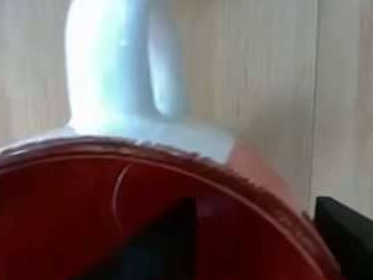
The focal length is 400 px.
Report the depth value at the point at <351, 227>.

8.2 cm

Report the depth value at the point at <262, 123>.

16.3 cm

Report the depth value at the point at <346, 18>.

19.2 cm

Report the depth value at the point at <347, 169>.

20.4 cm

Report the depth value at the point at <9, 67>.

17.2 cm

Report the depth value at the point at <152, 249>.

7.4 cm

